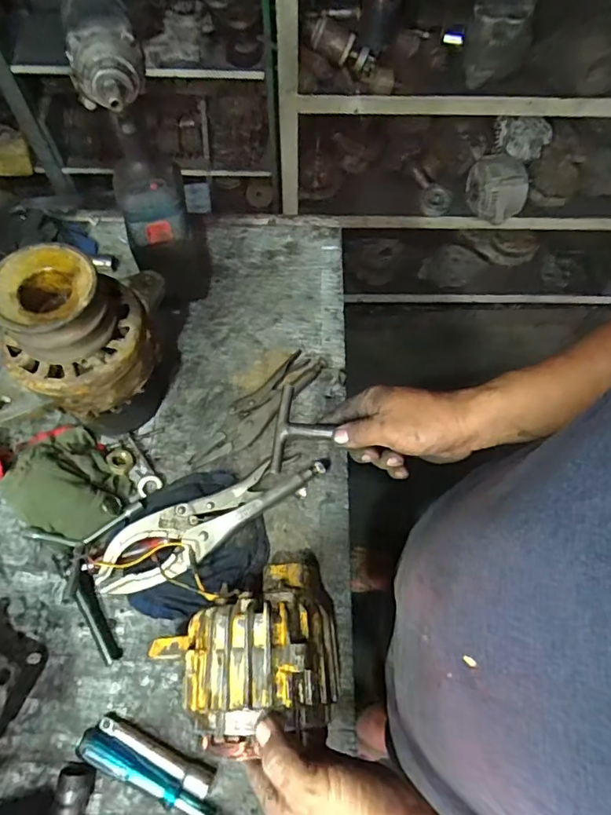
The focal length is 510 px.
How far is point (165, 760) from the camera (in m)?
0.48
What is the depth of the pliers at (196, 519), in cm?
56.7
